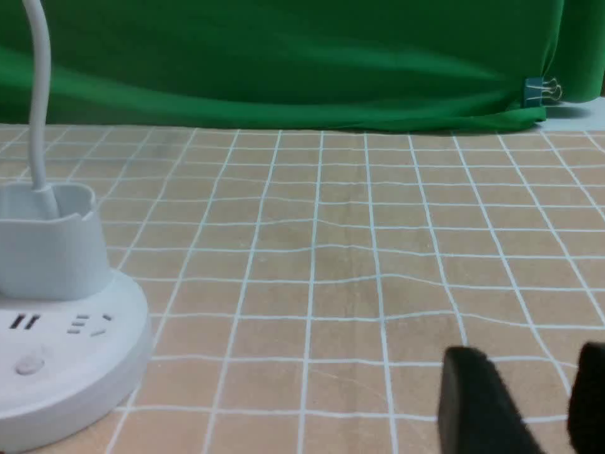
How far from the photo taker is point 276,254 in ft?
1.420

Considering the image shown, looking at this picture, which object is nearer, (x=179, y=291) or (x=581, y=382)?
(x=581, y=382)

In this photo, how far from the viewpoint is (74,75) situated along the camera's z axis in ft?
2.146

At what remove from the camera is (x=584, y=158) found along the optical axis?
0.559 meters

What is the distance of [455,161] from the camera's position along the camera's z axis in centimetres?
56.1

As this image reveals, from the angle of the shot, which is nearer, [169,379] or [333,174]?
[169,379]

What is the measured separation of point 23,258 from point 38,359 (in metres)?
0.065

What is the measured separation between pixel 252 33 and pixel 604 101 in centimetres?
42.6

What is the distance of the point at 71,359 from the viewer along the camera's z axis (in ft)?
0.987

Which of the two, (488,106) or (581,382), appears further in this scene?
(488,106)

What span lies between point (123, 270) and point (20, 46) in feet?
1.197

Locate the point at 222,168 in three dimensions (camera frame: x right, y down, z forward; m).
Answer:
(-0.078, -0.057, 0.560)

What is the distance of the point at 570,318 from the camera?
365 mm

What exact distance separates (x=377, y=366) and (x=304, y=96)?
0.386 m

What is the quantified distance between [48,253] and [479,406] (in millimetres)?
306

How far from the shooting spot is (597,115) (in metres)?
0.646

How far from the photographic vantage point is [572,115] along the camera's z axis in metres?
0.648

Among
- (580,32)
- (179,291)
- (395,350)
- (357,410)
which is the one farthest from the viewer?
(580,32)

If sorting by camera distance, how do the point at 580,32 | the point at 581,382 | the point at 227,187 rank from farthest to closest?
the point at 580,32 > the point at 227,187 > the point at 581,382

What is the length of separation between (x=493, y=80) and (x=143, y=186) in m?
0.378

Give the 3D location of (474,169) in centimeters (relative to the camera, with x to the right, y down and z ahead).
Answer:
(16.6, -5.5, 54.7)

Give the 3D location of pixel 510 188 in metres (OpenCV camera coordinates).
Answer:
(0.187, -0.034, 0.511)

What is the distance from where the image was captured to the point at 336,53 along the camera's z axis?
0.613 meters
